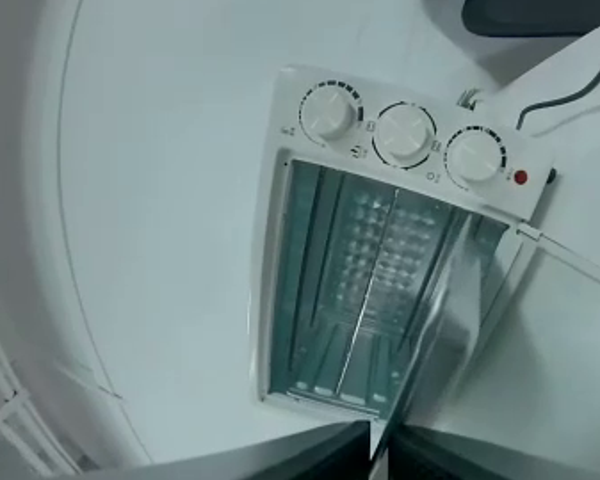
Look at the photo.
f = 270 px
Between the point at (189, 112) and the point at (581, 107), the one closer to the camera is the point at (581, 107).
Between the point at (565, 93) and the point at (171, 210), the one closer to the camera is the point at (565, 93).
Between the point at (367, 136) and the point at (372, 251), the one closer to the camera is the point at (367, 136).
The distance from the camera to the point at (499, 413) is 156 millimeters.
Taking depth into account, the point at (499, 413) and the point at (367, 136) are 267 millimeters apart.
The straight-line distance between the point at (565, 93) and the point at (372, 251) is 386 millimeters.
